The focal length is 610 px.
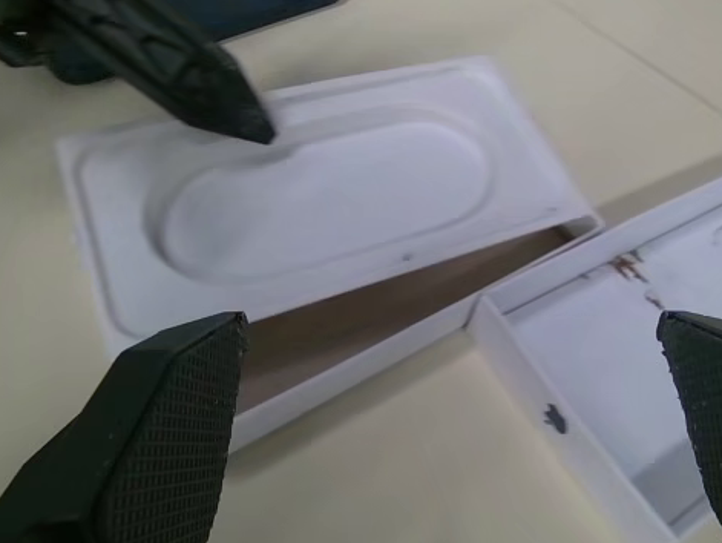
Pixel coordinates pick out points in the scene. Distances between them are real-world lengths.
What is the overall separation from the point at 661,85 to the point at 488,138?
0.135 meters

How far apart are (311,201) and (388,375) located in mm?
68

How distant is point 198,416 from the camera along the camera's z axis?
0.080 meters

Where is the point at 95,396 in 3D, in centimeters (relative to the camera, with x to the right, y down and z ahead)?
(-3.0, 1.4, 7.1)

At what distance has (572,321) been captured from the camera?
0.215 metres

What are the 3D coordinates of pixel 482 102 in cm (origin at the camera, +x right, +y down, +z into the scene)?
(5.1, -7.1, 25.2)

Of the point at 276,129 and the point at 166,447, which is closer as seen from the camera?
the point at 166,447

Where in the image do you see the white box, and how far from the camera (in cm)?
[342, 375], 19.2 cm

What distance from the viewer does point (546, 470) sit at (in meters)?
0.183

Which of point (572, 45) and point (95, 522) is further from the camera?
point (572, 45)

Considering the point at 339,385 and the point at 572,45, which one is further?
the point at 572,45

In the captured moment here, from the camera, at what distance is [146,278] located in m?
0.194

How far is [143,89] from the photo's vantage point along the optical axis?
0.215m

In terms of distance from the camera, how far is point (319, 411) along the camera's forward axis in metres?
0.192

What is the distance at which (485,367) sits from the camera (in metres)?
0.204

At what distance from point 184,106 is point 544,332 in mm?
150

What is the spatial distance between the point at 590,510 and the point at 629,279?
0.307 ft

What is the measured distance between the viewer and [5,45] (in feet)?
0.667
